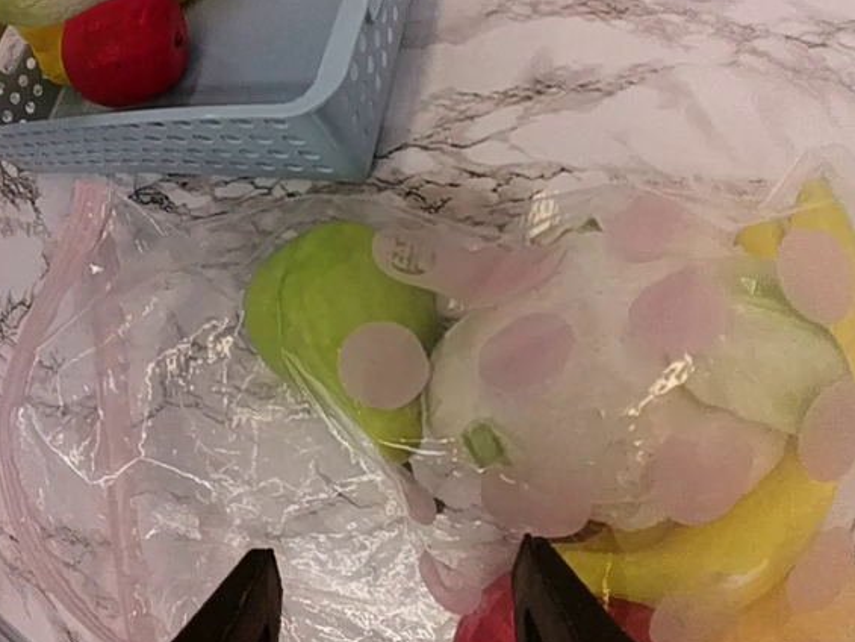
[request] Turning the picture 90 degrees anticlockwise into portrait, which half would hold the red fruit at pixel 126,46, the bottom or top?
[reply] bottom
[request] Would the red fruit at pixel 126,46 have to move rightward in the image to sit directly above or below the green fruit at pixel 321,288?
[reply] yes
